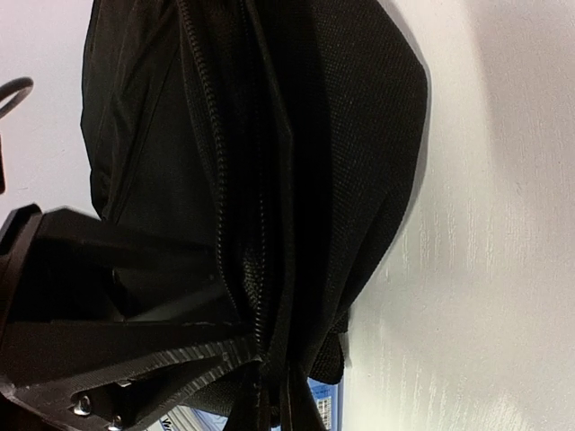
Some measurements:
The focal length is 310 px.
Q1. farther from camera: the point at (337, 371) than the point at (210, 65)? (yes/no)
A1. yes

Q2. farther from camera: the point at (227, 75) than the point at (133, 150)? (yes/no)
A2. no

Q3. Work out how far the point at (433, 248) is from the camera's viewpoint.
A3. approx. 0.090 metres

